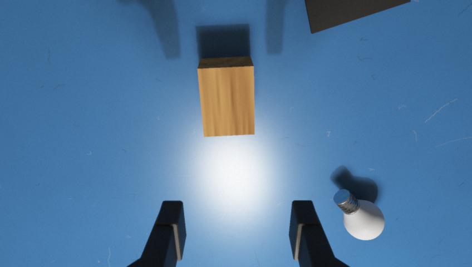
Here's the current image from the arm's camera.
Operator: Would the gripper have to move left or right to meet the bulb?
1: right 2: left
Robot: 1
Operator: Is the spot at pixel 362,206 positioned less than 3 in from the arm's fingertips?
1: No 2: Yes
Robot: 1
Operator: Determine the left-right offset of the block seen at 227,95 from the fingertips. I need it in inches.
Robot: Left: 0.2 in.
